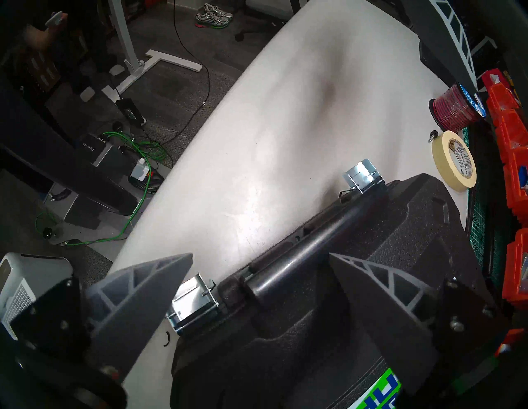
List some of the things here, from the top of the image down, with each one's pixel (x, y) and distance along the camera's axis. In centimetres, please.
- sneaker: [207, 7]; 144.9 cm
- sneaker: [213, 20]; 144.7 cm
- sneaker: [88, 92]; 111.6 cm
- black power adapter: [126, 106]; 93.5 cm
- green cable: [157, 153]; 109.1 cm
- black plastic tool case: [305, 348]; 9.8 cm

